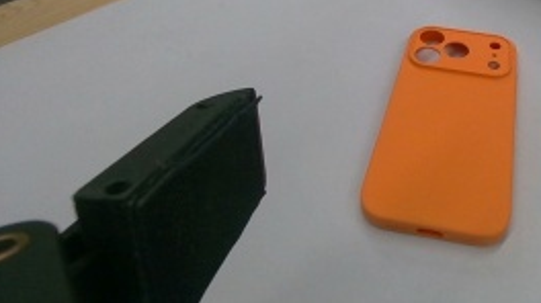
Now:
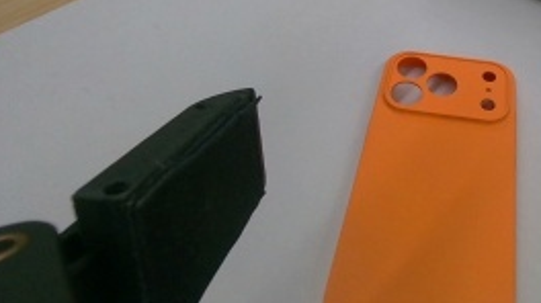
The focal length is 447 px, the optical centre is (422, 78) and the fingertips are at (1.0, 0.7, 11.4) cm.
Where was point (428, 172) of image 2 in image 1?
[444, 111]
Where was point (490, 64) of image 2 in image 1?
[496, 37]
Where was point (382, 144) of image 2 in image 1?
[407, 90]
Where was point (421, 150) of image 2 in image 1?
[438, 95]
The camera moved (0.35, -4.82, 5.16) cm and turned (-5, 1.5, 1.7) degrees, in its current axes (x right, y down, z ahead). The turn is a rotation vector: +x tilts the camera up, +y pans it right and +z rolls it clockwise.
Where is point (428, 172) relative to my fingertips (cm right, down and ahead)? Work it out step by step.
Same point in image 1: (444, 111)
Lens distortion: small
Without the rotation = (444, 111) rotated by (5, -1.5, -1.7) degrees = (433, 71)
Disparity in y = 71 - 172 = -101 px
Pixels from centre = 71 - 78 = -7 px
Depth = (focal length * move down - pixels from centre * move ahead) / disparity = (447 * (-4.82) - (-7) * 5.16) / (-101) = (-2154.54 - (-36.12)) / (-101) = -2118.42 / (-101) = 21.0 cm
Right of the camera = (x - centre x) * depth / focal length = (428 - 422) * 21.0 / 447 = 0.3 cm
Down from the camera = (y - centre y) * depth / focal length = (172 - 78) * 21.0 / 447 = 4.4 cm
Offset = (right, down, depth) - fingertips = (0.3, 4.4, 21.0) - (1.0, 0.7, 11.4) = (-0.7, 3.7, 9.6) cm
Between the fingers? no
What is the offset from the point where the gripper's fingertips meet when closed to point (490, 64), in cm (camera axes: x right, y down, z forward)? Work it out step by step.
Same point in image 1: (496, 37)
Lens distortion: small
Without the rotation = (496, 37) rotated by (5, -1.5, -1.7) degrees = (483, -5)
Disparity in y = -5 - 64 = -69 px
Pixels from centre = -5 - 78 = -83 px
Depth = (focal length * move down - pixels from centre * move ahead) / disparity = (447 * (-4.82) - (-83) * 5.16) / (-69) = (-2154.54 - (-428.28)) / (-69) = -1726.26 / (-69) = 25.0 cm
Right of the camera = (x - centre x) * depth / focal length = (490 - 422) * 25.0 / 447 = 3.8 cm
Down from the camera = (y - centre y) * depth / focal length = (64 - 78) * 25.0 / 447 = -0.8 cm
Offset = (right, down, depth) - fingertips = (3.8, -0.8, 25.0) - (1.0, 0.7, 11.4) = (2.8, -1.5, 13.6) cm
Between the fingers? no
